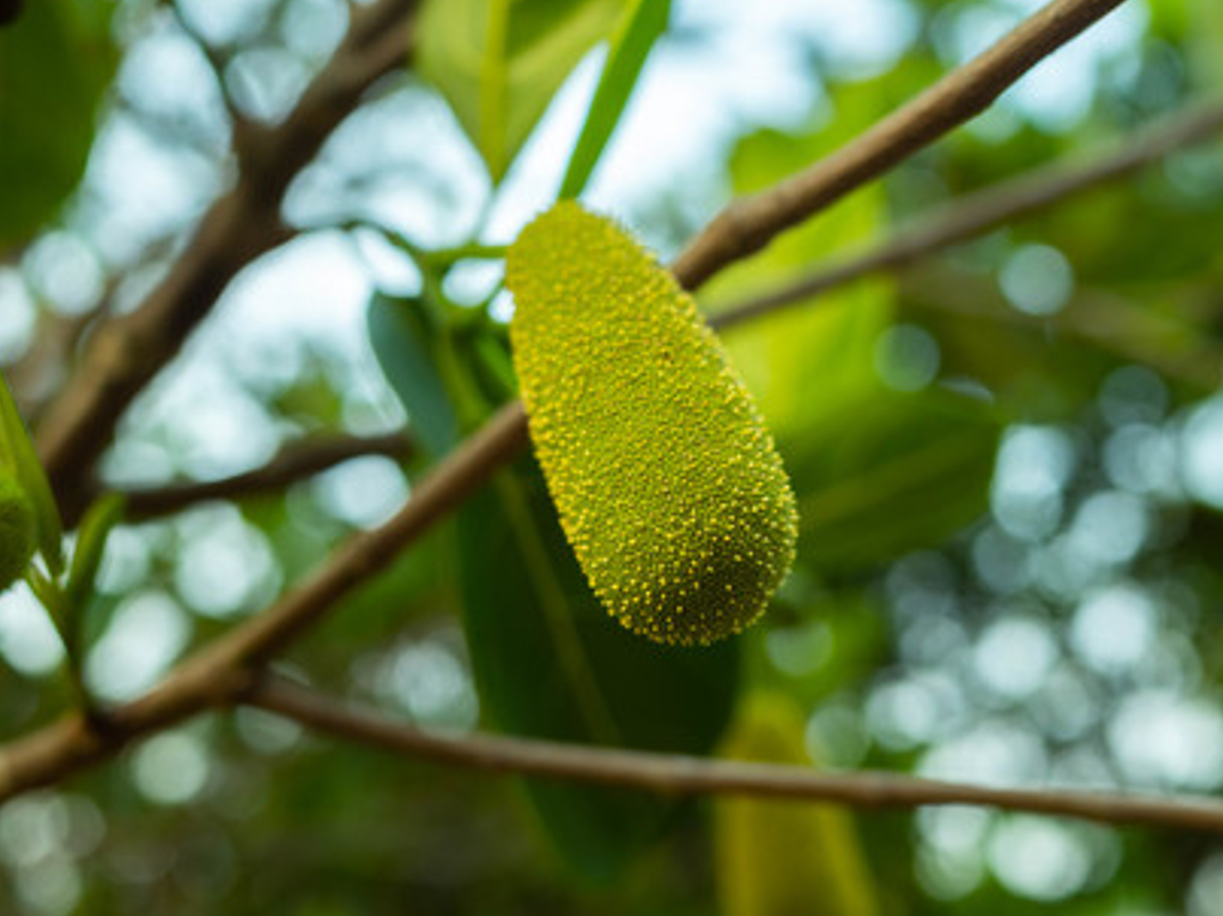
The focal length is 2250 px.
### Guess how far the young green jackfruit @ (644, 435) is from the lens. I need it in centimetres. A rough figure will do. Reply in plain English.
The distance between the lens and the young green jackfruit @ (644, 435) is 34 cm.

### Exceeds 8 cm in width: the young green jackfruit @ (644, 435)?
No.

### The length of the young green jackfruit @ (644, 435) is what (centimetres)? A rough figure will do. Reply in plain English.
The length of the young green jackfruit @ (644, 435) is about 7 cm.

